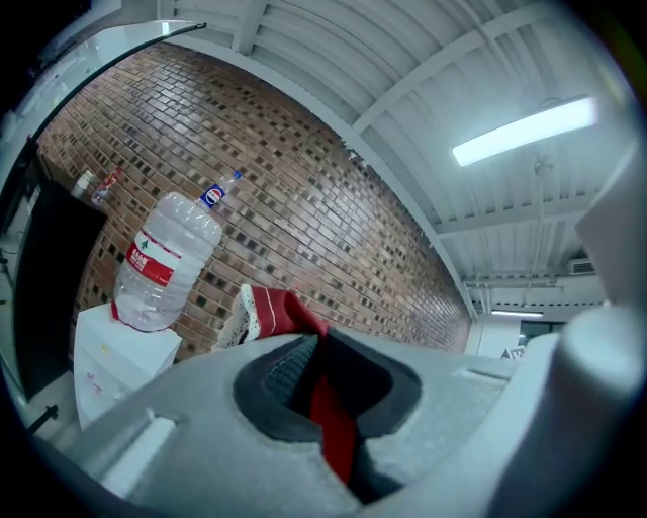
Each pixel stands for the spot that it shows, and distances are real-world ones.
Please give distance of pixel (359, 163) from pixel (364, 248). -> roughly 73 cm
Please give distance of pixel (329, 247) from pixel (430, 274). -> roughly 145 cm
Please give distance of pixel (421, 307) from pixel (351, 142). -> roughly 180 cm
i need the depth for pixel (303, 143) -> roughly 92 cm
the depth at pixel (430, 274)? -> roughly 162 cm
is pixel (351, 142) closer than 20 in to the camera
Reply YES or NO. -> NO
